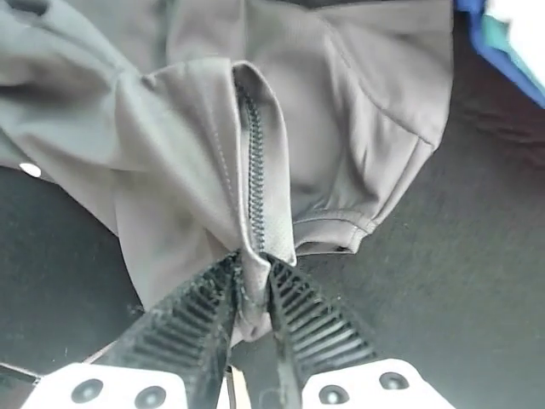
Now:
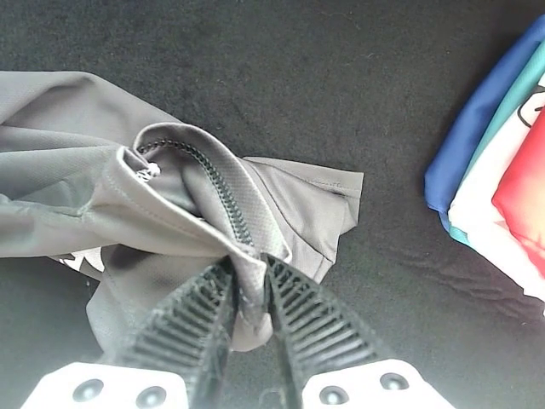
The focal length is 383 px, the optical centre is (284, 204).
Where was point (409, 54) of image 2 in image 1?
out of view
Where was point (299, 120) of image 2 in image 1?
out of view
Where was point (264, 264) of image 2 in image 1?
moved
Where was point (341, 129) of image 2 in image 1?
out of view
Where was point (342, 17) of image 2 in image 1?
out of view
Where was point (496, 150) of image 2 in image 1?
out of view
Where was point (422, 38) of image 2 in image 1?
out of view
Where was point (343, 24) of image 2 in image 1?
out of view
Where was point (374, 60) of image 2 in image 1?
out of view
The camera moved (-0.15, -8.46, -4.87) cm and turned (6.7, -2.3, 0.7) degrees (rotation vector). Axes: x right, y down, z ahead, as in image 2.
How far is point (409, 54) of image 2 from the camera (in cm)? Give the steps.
Match in image 1: out of view, so can't triangulate
Estimated depth ≈ 27.9 cm
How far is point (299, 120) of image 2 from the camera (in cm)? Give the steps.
Match in image 1: out of view, so can't triangulate
Estimated depth ≈ 27.6 cm
